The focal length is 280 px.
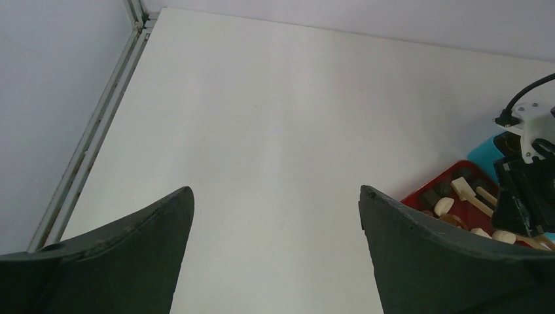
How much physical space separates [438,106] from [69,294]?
0.65 m

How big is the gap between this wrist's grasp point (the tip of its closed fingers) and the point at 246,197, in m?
0.29

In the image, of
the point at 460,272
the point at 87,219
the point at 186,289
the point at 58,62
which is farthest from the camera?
the point at 58,62

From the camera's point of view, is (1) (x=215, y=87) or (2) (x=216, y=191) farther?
(1) (x=215, y=87)

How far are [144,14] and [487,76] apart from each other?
0.79 metres

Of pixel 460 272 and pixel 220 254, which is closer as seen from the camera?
pixel 460 272

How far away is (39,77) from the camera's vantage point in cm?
39.6

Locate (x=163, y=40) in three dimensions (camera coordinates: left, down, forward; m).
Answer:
(0.240, -0.245, 0.579)

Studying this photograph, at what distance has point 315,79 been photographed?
56.9 centimetres

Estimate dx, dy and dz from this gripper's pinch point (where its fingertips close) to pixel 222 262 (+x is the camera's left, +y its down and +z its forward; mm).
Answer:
(77, 127, 240)

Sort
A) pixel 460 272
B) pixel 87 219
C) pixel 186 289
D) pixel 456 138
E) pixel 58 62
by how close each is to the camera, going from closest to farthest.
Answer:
pixel 460 272, pixel 186 289, pixel 87 219, pixel 58 62, pixel 456 138

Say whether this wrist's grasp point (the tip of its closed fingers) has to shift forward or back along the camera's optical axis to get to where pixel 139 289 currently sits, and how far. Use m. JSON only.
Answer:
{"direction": "back", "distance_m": 0.059}

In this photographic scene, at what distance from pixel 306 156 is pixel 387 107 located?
8.10 inches

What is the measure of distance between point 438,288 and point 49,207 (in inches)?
21.29

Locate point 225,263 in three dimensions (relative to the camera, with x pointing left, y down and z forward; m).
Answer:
(0.074, 0.146, 0.389)

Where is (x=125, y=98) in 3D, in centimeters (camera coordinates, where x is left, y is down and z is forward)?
(27.5, -10.8, 50.3)

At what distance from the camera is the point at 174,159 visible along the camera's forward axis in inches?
17.91

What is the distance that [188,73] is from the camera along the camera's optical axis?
54.3cm

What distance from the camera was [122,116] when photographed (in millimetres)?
484

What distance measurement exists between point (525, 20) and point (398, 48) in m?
0.27

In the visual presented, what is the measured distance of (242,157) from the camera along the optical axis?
46.8cm

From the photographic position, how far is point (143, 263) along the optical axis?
0.303 ft

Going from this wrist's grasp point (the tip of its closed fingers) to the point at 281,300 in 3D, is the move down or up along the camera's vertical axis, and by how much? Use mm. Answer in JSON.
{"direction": "down", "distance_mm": 172}

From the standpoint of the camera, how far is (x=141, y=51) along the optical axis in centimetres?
58.2

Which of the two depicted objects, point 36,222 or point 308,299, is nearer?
point 308,299

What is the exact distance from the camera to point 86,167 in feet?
1.49

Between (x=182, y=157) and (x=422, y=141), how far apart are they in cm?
43.1
